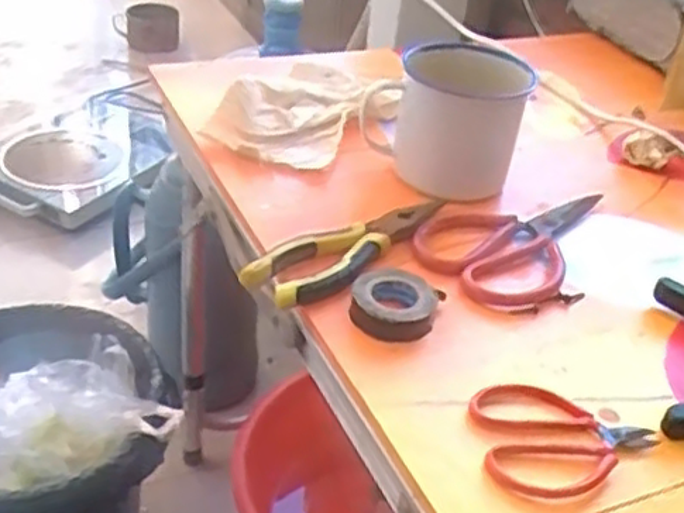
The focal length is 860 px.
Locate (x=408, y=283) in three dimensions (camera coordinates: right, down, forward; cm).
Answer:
(4.3, 1.8, 56.1)

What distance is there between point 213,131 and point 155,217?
1.226 ft

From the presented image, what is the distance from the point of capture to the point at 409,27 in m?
1.20

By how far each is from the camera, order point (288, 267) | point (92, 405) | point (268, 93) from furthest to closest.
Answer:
point (92, 405) → point (268, 93) → point (288, 267)

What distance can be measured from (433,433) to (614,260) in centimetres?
23.7

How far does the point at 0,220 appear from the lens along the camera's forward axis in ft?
4.88

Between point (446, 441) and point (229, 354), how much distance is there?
63.6cm

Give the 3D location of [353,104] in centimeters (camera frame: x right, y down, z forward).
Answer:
(1.0, -13.3, 74.9)

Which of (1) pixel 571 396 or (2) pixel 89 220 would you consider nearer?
(1) pixel 571 396

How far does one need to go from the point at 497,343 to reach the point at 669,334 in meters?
0.12

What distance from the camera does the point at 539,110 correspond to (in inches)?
33.41

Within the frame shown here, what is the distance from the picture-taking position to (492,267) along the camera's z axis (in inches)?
24.12

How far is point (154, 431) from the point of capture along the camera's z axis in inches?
32.48

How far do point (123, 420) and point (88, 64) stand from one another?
4.372 feet

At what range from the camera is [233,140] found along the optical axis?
0.73 meters

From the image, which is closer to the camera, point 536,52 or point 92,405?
point 92,405

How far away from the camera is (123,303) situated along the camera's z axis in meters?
1.20

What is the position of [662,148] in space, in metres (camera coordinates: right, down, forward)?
(0.279, -0.094, 0.749)

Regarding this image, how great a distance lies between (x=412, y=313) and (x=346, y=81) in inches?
12.96

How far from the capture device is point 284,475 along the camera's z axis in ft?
3.67

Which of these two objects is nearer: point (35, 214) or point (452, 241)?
point (452, 241)

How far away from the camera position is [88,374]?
0.90 metres

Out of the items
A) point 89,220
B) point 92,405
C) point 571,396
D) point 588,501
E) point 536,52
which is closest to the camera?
point 588,501
